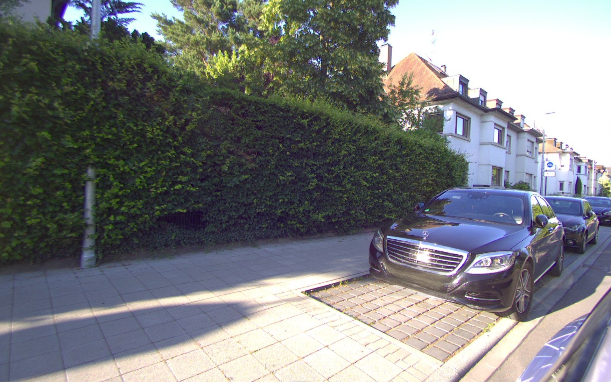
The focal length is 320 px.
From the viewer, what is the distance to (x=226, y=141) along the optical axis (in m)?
5.81

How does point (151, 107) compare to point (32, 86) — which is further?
point (151, 107)

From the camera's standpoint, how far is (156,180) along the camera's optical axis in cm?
505

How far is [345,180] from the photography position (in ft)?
25.9

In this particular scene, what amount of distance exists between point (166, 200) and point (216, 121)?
166 cm

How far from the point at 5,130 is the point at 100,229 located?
1616mm

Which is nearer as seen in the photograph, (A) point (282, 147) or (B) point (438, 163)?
(A) point (282, 147)

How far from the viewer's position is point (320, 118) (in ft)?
23.3

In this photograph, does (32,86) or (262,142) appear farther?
(262,142)

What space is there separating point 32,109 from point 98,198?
133 centimetres

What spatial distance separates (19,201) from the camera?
3.97 metres

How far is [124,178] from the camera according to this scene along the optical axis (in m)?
4.80

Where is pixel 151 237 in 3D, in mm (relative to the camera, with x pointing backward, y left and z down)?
(-5199, 2470, 796)

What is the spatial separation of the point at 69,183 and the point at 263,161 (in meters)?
3.13

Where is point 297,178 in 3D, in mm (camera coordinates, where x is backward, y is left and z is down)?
(-6870, 98, -179)

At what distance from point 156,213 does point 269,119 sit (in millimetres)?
2699

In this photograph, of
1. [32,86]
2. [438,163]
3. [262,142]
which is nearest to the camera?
[32,86]

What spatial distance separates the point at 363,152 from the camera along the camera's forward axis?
816cm

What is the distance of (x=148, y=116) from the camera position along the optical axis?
489cm

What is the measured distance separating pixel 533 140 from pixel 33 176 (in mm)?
36676

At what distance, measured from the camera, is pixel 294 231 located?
23.6 ft

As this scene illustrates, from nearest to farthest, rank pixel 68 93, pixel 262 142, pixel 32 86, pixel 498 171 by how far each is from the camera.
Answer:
pixel 32 86, pixel 68 93, pixel 262 142, pixel 498 171

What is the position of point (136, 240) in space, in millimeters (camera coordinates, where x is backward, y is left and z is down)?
(-4909, 2557, 792)
